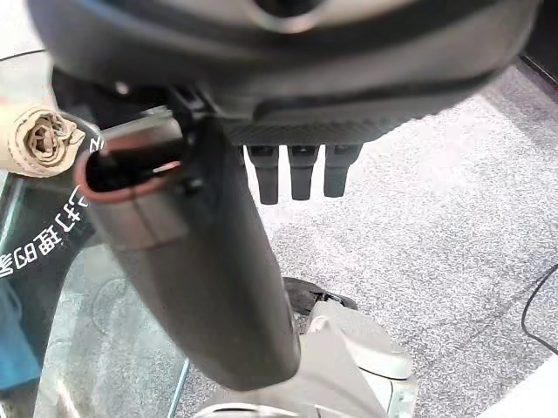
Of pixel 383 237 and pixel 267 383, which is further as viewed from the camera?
pixel 383 237

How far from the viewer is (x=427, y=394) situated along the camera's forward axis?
0.53 m

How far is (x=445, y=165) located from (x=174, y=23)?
2.497ft

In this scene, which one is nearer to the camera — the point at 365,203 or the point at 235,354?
the point at 235,354

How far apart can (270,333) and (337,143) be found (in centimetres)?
6.6

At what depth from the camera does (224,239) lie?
67mm

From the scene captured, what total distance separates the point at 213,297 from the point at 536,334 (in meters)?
0.78

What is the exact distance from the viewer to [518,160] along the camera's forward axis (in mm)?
669

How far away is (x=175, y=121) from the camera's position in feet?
0.19

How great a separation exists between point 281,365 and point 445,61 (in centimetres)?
10.2

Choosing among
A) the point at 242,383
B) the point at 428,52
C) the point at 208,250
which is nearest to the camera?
the point at 428,52

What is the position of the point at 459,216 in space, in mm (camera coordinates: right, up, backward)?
(430, -2, -627)

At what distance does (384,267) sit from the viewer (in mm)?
595

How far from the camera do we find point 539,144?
2.245 ft

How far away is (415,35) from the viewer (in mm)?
42

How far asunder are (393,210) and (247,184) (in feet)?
2.05

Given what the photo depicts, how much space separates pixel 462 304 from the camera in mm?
577

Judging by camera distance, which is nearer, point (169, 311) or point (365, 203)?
point (169, 311)

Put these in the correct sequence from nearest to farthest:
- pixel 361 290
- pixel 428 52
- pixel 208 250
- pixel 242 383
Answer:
1. pixel 428 52
2. pixel 208 250
3. pixel 242 383
4. pixel 361 290

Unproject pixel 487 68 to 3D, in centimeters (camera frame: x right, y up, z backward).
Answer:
(3.8, 2.7, -4.8)

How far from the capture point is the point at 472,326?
566 mm

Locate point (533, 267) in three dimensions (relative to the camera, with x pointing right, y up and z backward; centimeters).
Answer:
(57.9, -11.9, -59.7)

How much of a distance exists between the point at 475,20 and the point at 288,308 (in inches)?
3.65
